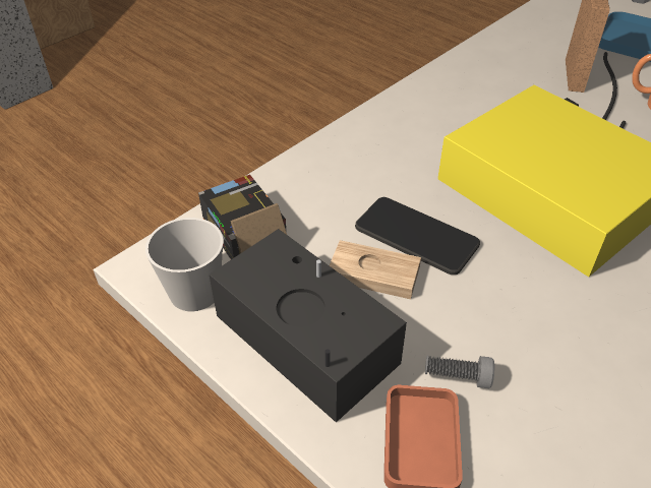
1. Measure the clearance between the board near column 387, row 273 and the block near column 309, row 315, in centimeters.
2.7
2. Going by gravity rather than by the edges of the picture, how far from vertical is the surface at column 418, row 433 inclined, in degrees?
90
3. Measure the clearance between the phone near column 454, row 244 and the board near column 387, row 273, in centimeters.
0.9
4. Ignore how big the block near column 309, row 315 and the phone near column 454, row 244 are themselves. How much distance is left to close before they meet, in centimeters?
11.1
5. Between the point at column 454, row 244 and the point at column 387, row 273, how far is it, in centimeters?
10.2
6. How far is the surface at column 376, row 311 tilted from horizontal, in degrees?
0
